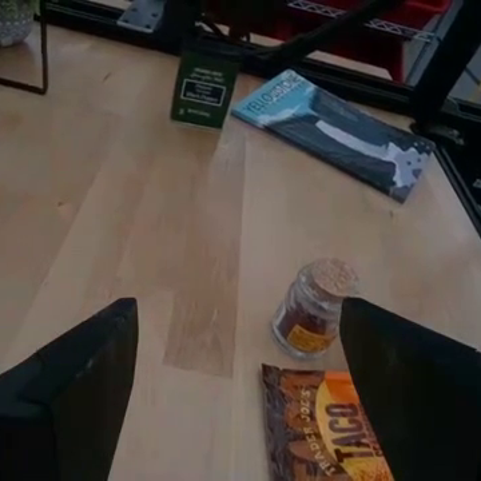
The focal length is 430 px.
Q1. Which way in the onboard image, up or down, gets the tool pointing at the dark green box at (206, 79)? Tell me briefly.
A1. Up, toward the dark green box.

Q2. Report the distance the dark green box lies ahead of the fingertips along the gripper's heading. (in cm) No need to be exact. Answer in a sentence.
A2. That'd be 37 cm.

